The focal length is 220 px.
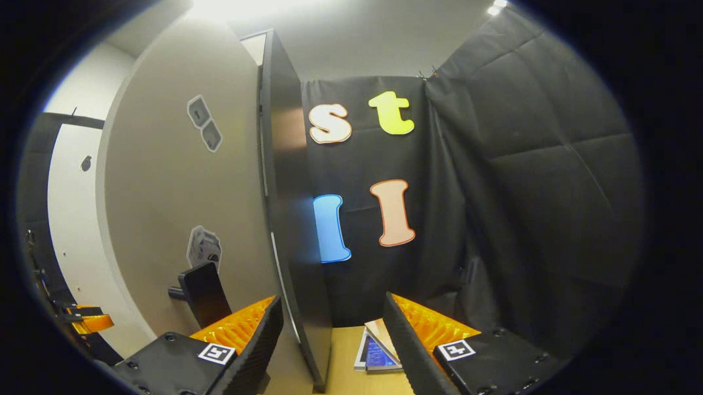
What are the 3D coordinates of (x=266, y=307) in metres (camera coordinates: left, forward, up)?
(0.054, 0.111, -0.081)

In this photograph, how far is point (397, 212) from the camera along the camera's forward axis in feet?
2.940

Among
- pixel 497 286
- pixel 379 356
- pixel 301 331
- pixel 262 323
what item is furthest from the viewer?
pixel 497 286

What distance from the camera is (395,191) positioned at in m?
0.901

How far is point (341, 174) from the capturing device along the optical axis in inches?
34.36

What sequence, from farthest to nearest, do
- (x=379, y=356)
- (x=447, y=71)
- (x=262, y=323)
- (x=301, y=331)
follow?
(x=447, y=71) > (x=379, y=356) > (x=301, y=331) > (x=262, y=323)

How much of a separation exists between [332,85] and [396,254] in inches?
38.84

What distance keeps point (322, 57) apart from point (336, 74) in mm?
210

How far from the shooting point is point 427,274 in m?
0.894

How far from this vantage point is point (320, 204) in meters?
0.795

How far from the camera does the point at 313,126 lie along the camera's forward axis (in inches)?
34.07

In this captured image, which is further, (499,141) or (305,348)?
(499,141)

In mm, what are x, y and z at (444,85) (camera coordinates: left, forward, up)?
(-453, 797, 606)

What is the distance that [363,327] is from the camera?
0.741 m

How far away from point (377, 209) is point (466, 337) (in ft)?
2.673

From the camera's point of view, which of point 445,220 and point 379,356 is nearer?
point 379,356

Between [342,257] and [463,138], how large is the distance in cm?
74.0

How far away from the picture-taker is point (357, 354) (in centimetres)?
54.8

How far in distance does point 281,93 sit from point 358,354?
2.852 feet

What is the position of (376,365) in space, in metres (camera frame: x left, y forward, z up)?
(-0.096, 0.436, -0.571)

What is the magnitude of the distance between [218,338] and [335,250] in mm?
740

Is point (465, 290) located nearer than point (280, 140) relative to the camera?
No

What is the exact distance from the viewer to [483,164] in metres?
0.656
